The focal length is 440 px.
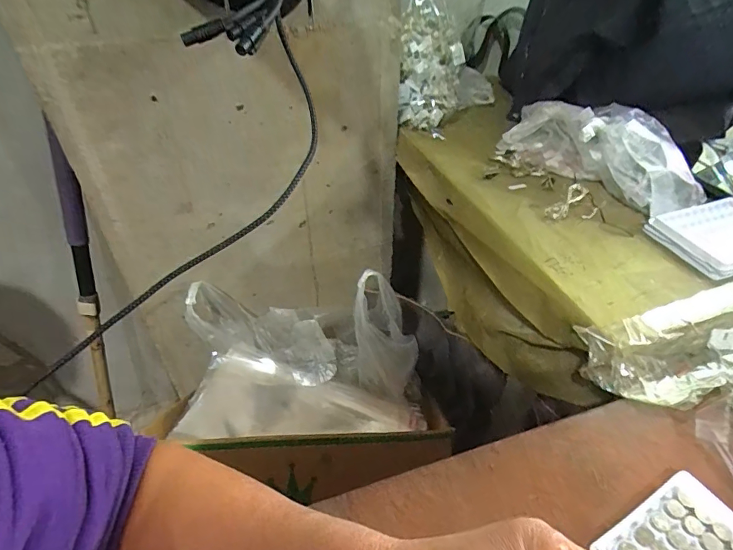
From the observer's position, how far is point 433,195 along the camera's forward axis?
24.92 inches

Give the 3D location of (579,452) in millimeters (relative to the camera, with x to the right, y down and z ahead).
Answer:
(167, 139, 343)

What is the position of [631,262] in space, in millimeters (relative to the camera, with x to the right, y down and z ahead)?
(280, -13, 464)

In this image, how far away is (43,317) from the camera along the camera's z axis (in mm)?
870

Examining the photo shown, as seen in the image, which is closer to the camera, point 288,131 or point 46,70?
point 46,70

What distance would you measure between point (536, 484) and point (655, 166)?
1.289 feet

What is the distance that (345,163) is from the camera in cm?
71.4

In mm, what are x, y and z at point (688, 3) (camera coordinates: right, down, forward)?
(398, -337, 543)

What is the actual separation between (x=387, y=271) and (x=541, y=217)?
1.389 ft

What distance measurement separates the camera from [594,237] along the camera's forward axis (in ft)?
1.632

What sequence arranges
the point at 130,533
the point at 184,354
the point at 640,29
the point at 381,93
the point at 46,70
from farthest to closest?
1. the point at 184,354
2. the point at 381,93
3. the point at 640,29
4. the point at 46,70
5. the point at 130,533

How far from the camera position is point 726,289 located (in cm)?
50.0

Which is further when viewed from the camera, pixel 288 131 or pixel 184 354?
pixel 184 354

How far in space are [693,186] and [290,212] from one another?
551 mm

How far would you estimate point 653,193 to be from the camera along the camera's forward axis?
50.4 cm

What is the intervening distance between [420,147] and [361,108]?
11.4 centimetres

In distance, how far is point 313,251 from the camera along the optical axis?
785mm

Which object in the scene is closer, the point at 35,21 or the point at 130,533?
the point at 130,533

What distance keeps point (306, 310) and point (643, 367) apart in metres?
0.455

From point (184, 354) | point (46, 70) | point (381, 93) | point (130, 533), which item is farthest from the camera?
point (184, 354)

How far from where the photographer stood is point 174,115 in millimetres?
544

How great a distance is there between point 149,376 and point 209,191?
632 mm

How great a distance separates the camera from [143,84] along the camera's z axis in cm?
50.4
